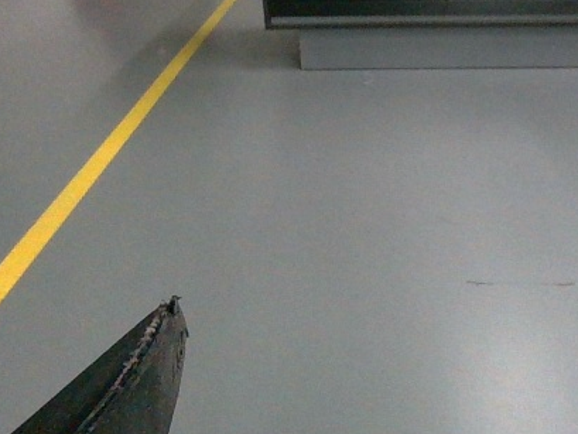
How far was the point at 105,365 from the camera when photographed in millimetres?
87

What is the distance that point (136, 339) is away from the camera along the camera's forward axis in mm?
91

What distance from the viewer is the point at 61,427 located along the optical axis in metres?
0.08

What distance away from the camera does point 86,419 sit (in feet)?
0.25

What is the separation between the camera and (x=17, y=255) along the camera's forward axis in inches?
46.50

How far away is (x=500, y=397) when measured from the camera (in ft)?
2.56
